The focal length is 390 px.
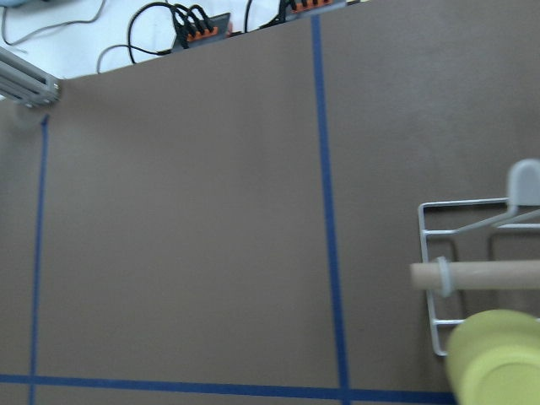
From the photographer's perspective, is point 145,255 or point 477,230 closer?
point 477,230

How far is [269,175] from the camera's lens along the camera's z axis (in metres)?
0.427

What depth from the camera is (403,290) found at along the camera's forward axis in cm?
35.8

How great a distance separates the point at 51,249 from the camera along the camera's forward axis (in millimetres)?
515

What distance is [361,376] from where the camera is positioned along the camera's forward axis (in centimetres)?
35.7

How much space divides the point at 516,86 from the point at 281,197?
245mm

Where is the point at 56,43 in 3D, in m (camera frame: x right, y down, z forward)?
(-0.412, -0.304, 0.749)

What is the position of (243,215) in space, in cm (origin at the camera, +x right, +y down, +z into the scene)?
(-3.0, 1.6, 42.9)

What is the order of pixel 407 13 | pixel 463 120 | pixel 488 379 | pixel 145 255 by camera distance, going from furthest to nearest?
pixel 145 255
pixel 407 13
pixel 463 120
pixel 488 379

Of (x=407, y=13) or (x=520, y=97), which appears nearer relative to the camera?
(x=520, y=97)

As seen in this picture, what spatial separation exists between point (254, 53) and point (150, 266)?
279mm

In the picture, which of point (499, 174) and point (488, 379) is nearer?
point (488, 379)

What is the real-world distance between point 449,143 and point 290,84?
0.180 meters

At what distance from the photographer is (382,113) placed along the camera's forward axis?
0.397 metres

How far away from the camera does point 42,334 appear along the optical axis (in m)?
0.493

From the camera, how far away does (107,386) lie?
0.446 metres

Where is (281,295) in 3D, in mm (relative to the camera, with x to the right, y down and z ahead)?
(11, 96, 397)

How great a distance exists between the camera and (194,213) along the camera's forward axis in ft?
1.476

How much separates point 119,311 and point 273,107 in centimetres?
29.9

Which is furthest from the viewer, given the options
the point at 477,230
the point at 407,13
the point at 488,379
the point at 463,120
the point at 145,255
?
the point at 145,255

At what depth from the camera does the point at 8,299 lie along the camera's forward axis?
0.524 meters

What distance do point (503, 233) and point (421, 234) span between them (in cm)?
6.6

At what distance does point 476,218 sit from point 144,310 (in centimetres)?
36.1
